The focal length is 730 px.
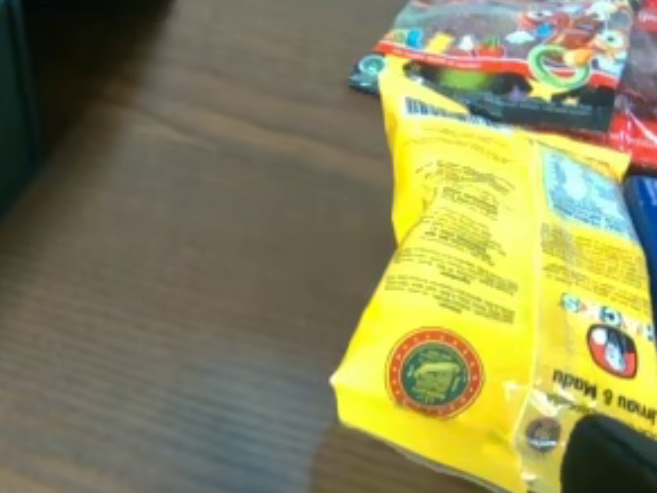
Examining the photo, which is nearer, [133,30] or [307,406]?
[307,406]

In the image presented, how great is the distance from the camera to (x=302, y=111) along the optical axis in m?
0.346

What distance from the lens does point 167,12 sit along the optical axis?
1.248 ft

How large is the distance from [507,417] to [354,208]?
11.6cm

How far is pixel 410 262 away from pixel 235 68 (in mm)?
164

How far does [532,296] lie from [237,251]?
0.350ft

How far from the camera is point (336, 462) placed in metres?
0.238

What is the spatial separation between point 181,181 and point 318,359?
9.8 centimetres

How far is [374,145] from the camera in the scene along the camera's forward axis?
33.9 centimetres

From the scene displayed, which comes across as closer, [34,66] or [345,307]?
[345,307]

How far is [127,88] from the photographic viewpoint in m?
0.334

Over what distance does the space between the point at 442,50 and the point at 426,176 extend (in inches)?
4.55

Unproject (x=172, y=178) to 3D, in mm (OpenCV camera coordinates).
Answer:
(-66, -28, 303)

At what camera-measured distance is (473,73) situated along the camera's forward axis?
1.133 feet

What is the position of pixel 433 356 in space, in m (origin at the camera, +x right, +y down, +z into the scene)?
(0.030, 0.032, 0.227)

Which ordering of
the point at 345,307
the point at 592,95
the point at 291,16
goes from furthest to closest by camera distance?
the point at 291,16, the point at 592,95, the point at 345,307

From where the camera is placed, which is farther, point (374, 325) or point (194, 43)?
point (194, 43)

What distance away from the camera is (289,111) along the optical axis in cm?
34.4

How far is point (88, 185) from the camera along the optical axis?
0.292m

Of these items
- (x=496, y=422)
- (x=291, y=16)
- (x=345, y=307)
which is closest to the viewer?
(x=496, y=422)

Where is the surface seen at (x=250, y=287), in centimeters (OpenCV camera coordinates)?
(-3.0, 1.5, 27.6)

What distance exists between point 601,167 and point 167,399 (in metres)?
0.193

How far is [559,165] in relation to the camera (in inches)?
11.38
